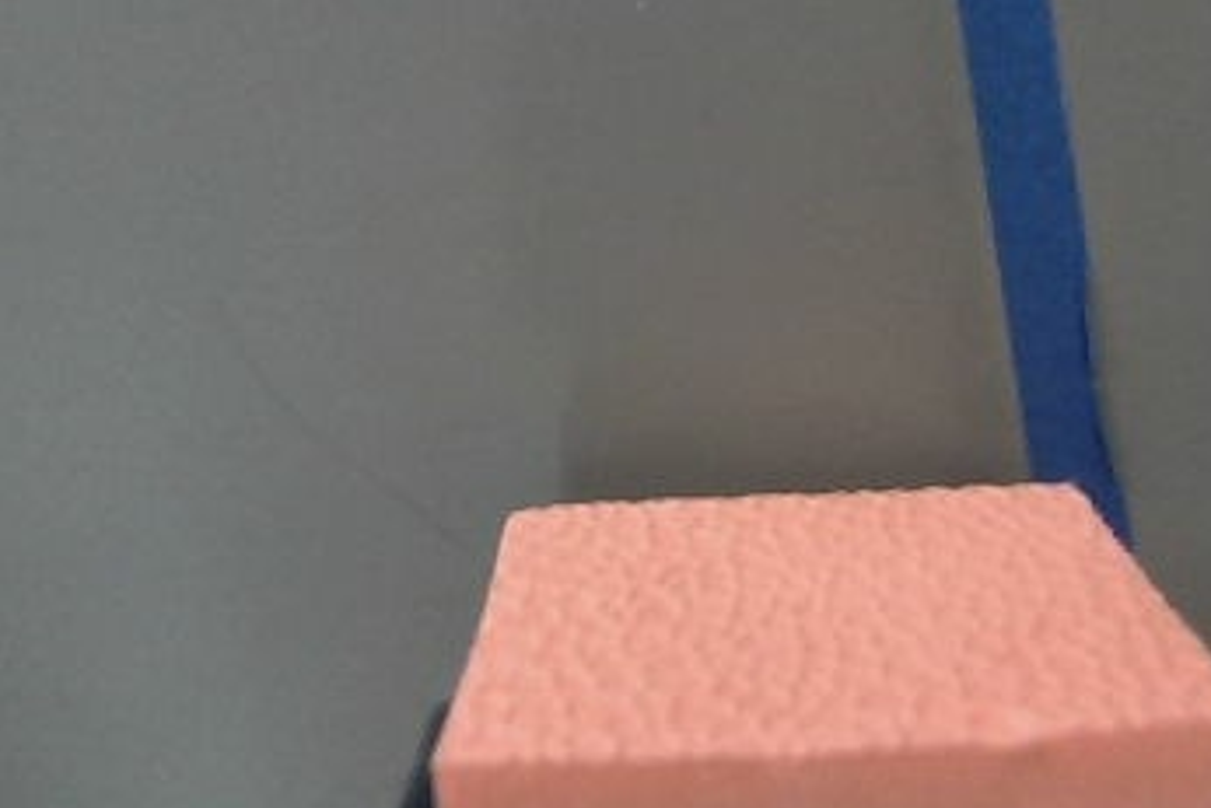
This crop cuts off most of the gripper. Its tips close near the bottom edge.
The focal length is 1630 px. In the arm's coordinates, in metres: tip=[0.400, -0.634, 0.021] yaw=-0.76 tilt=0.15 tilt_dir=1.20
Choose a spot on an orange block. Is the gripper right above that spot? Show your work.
Orange block: at (890, 760)
Where the gripper would land: (821, 782)
Offset right in the image ≈ 0.005 m
Offset up in the image ≈ 0.015 m
Image right, in the arm's axes = (cos(yaw), sin(yaw)) = (cos(-0.76), sin(-0.76)) = (0.725, -0.689)
Image up, in the arm's axes = (-sin(yaw), cos(yaw)) = (0.689, 0.725)
Move = offset right × image right + offset up × image up = 0.005 × (0.725, -0.689) + 0.015 × (0.689, 0.725) = (0.014, 0.007) m
New position = tip + move = (0.400, -0.634) + (0.014, 0.007) = (0.414, -0.627) m
Length of the move = √(0.014² + 0.007²) = 0.016 m
Lined up (within 0.02 m)? 0.016 < 0.02, so yes
